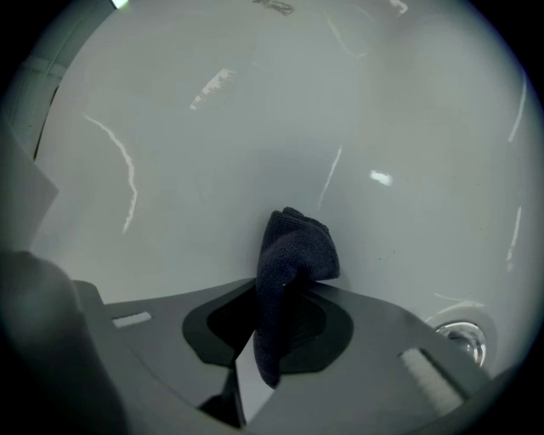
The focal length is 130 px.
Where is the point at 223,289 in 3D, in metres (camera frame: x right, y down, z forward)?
(-0.032, 0.049, 0.076)

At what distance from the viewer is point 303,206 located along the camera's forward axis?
0.383 ft

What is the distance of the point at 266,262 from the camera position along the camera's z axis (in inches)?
3.47

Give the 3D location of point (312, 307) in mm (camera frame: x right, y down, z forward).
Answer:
(23, 52, 63)

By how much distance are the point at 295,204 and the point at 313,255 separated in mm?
49

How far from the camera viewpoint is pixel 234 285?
84 millimetres

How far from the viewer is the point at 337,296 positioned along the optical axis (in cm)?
6.5

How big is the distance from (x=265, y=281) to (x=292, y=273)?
20mm

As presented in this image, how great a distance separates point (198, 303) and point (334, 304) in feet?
0.234

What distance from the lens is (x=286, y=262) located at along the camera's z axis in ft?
0.277

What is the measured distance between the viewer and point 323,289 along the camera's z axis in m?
0.075

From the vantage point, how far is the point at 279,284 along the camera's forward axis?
0.083 meters

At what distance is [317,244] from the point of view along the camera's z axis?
90 millimetres

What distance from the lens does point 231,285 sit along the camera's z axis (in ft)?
0.273

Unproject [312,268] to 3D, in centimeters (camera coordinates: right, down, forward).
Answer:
(2.9, 3.8, 8.7)
